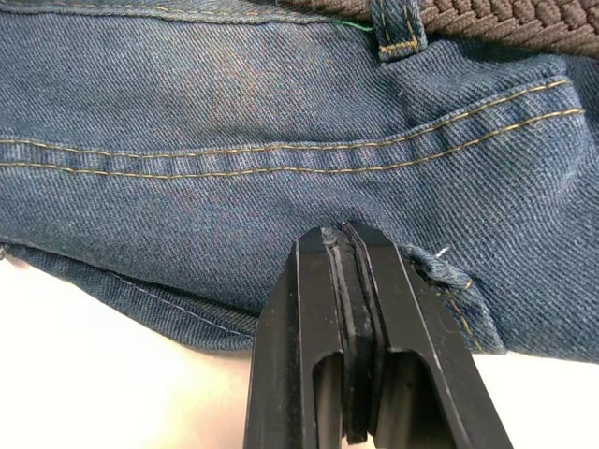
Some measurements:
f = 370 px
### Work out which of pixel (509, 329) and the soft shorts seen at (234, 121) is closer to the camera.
pixel (509, 329)

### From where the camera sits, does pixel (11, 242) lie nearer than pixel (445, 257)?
No

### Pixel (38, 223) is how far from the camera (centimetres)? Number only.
10.5

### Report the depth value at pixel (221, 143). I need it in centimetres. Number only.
10.9

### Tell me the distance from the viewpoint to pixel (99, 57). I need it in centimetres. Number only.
11.3

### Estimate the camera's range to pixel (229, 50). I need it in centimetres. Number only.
11.0

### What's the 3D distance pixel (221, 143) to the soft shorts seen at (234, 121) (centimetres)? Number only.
0.8

